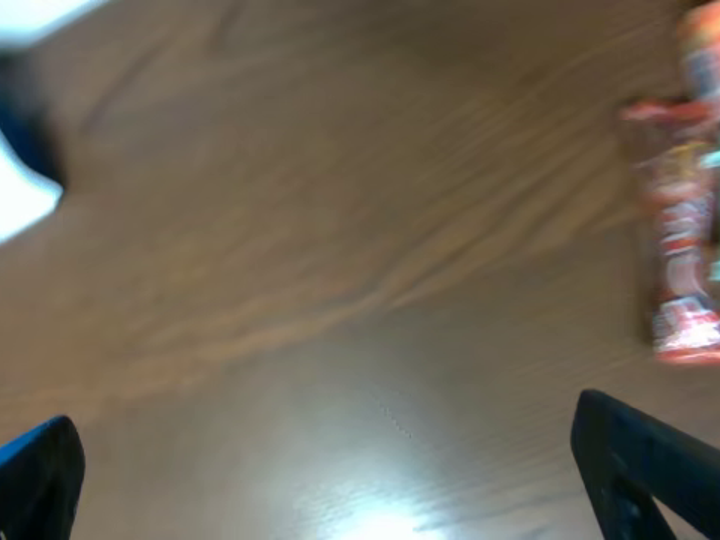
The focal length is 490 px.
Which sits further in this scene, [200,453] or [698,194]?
[200,453]

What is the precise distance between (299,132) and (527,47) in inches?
7.23

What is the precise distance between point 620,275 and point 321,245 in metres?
0.216

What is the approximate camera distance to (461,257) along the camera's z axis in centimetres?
37.4

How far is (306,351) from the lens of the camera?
0.383 meters

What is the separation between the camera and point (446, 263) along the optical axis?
37.5 cm

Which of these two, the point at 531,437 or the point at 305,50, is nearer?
the point at 531,437

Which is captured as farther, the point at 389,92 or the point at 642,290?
the point at 389,92

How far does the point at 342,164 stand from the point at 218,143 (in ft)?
0.357

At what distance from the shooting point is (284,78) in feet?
1.302

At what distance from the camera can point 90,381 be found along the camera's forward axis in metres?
0.402

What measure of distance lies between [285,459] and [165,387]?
0.383ft

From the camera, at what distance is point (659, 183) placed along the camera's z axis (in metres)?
0.347

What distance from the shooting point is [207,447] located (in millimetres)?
388

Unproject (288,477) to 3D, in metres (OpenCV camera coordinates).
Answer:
(-0.057, 0.163, 0.379)

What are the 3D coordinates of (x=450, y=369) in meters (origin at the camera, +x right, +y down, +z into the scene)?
(0.066, 0.074, 0.370)

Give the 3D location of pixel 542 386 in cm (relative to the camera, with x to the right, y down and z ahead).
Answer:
(12.9, 8.3, 36.3)

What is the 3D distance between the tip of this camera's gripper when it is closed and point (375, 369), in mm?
285

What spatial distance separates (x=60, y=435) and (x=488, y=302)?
32.4cm

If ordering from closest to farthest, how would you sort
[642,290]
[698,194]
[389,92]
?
[698,194] → [642,290] → [389,92]

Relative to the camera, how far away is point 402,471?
0.370m

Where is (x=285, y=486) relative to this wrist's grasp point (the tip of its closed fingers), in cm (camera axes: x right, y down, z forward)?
(-4.9, 13.6, 28.4)

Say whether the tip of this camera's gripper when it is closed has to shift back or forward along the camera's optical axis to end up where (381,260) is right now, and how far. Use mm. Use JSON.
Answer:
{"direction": "forward", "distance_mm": 285}

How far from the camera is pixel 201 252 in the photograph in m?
0.397

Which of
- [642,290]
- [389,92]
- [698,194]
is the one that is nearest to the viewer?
[698,194]

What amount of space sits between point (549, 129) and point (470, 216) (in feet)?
0.279

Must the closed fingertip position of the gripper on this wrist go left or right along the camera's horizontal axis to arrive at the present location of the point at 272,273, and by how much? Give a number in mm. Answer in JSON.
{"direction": "left", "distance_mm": 62}
